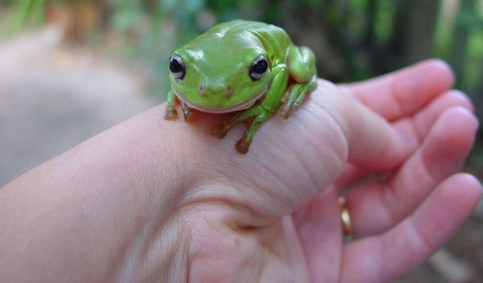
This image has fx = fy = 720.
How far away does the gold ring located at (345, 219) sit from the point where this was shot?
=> 27.6 cm
